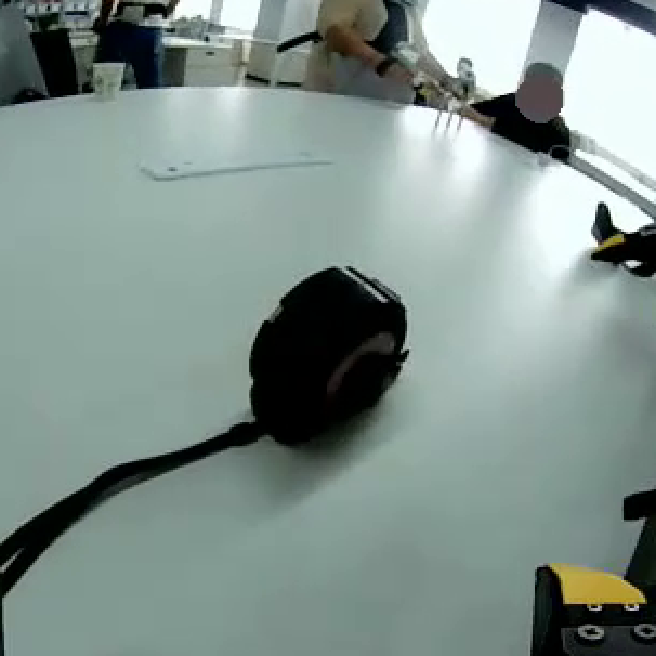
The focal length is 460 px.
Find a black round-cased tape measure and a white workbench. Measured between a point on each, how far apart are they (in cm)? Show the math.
Black round-cased tape measure: at (328, 349), depth ≈ 21.0 cm
White workbench: at (33, 315), depth ≈ 29.6 cm
Gap across the image ≈ 20.2 cm
Depth gap = 29.6 - 21.0 = 8.6 cm
Straight-line distance = √(gap across the image² + depth gap²) = √(20.2² + 8.6²) = 22.0 cm
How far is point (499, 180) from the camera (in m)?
0.896
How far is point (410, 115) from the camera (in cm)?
135.2
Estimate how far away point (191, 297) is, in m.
0.343
